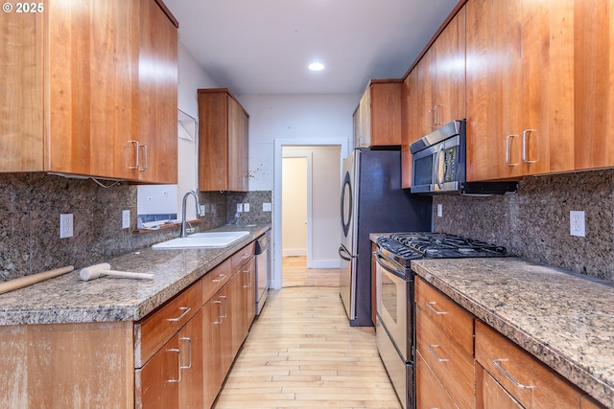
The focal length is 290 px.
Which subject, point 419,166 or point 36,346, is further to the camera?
point 419,166

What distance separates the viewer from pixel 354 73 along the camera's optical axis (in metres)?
3.33

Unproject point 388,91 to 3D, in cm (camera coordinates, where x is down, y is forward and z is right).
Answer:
(-111, 287, 80)

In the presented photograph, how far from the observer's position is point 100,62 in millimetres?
1156

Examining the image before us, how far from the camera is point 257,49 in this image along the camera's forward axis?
2.79 metres

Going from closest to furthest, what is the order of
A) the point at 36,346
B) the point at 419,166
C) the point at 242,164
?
the point at 36,346 → the point at 419,166 → the point at 242,164

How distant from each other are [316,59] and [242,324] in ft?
8.60

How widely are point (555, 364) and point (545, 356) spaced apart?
0.03 meters

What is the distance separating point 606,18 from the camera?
89cm

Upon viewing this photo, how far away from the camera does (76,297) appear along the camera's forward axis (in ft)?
3.18

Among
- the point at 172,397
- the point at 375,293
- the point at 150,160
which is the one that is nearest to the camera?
the point at 172,397

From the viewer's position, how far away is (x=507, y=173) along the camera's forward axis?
133cm

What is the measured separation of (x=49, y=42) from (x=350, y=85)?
3.24m

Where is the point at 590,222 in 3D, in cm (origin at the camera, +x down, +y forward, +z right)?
(8, 123, 120)

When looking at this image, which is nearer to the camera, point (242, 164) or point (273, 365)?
point (273, 365)

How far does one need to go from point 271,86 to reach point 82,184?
277 cm

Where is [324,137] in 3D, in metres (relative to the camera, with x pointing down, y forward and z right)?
(-0.93, 4.03, 0.24)

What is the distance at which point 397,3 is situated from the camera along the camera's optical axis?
214cm

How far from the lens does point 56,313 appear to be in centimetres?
88

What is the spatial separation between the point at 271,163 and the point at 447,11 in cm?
257

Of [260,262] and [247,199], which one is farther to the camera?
[247,199]

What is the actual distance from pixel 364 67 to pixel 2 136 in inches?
120

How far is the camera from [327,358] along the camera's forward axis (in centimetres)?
232
